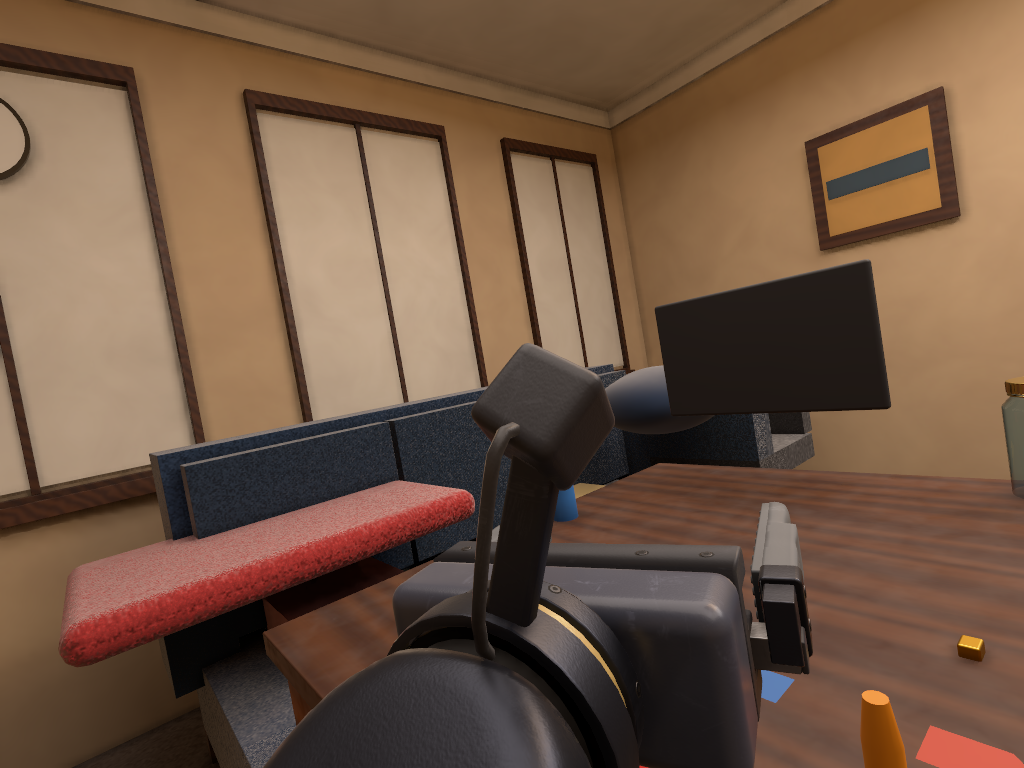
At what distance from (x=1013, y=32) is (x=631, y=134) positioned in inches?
78.37

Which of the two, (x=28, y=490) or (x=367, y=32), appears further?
(x=367, y=32)

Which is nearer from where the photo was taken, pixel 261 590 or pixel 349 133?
pixel 261 590

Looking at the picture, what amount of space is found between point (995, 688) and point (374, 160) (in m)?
2.81

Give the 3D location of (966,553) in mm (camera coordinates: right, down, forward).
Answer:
(486, 181, 561)

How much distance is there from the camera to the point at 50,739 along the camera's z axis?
1.73 meters

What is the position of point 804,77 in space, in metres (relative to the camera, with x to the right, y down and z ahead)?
(1.595, -1.671, 2.860)

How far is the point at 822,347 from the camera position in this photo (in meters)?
0.89

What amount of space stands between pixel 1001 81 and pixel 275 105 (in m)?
3.18

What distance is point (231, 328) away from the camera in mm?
2167

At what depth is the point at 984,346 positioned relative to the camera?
2.47 m

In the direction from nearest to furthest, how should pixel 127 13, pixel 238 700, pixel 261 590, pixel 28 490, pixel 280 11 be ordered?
pixel 261 590
pixel 238 700
pixel 28 490
pixel 127 13
pixel 280 11

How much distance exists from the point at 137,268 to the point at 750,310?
2124mm

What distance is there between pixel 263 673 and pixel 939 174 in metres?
3.37

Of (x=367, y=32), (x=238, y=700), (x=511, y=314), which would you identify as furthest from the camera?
(x=511, y=314)

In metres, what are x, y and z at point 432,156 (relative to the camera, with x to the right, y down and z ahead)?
(-0.431, -1.234, 2.844)

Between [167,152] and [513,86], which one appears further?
[513,86]

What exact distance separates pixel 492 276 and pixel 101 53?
1894 millimetres

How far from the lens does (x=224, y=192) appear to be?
2190 mm

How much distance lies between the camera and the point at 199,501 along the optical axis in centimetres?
148.3

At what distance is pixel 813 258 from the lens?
9.723 ft

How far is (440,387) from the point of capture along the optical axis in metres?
2.77

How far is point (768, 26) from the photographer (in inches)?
115.33
